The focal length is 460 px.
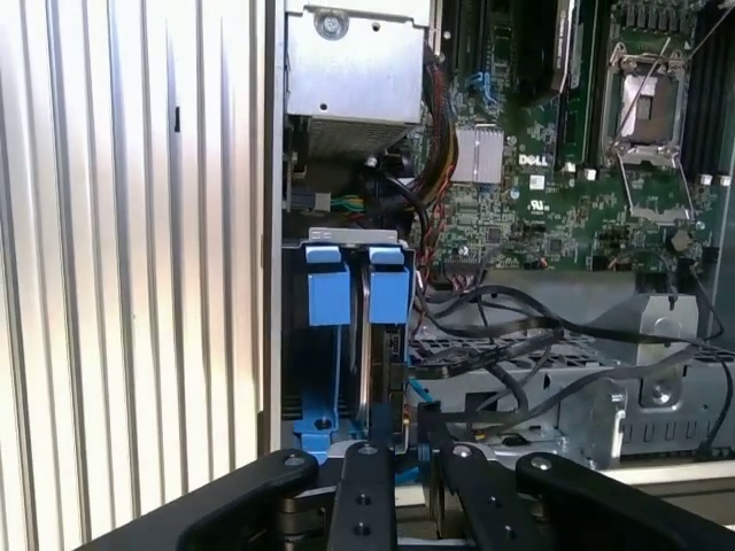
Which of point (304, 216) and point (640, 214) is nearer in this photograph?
point (304, 216)

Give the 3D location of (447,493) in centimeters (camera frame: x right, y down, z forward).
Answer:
(1.7, 4.6, 9.8)

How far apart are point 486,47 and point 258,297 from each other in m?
0.269

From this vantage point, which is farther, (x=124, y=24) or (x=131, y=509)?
(x=131, y=509)

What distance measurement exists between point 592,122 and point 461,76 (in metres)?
0.118

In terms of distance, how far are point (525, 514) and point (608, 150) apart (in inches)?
15.15

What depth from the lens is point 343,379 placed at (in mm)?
269

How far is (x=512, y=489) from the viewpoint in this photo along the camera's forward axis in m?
0.090

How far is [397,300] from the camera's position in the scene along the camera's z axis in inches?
9.09

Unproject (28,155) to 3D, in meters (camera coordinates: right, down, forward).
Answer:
(-0.243, -0.090, 0.322)

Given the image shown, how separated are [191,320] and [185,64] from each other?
0.197 metres

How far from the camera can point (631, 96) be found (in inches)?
15.06

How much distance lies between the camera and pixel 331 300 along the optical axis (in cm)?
22.5

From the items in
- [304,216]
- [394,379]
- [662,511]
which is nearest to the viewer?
[662,511]

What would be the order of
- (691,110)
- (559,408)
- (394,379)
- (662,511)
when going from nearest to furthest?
1. (662,511)
2. (394,379)
3. (559,408)
4. (691,110)

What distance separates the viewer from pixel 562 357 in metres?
0.343

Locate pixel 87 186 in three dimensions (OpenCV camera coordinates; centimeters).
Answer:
(-20.6, -7.0, 33.4)

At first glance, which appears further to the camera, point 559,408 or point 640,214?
point 640,214

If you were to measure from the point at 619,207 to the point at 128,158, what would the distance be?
0.408 meters

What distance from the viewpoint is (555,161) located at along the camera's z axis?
37.9 centimetres

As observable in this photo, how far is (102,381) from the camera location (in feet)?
1.157

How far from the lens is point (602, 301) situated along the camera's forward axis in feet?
1.384

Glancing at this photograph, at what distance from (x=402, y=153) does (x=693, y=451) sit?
1.053 ft
